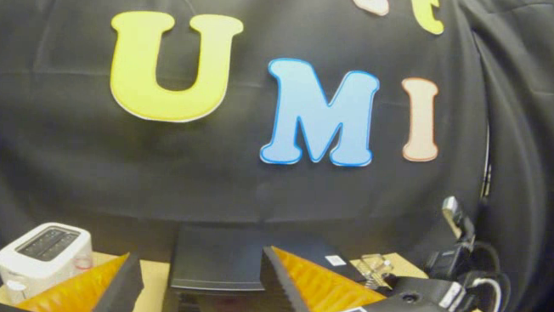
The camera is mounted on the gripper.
Is point [350, 196] nearer the camera than point [131, 240], or is it the reverse?
Point [131, 240].
From this vantage point, how far off is point [276, 27]? Round it. Say it as you would aloud.
Twenty-eight inches.
need distance point [19, 8] to point [56, 238]
Round it. Say it as you would aloud.
Thirty-one inches.
Camera distance of point [297, 227]? Round it. Say it as you would aloud.
Thirty-one inches.
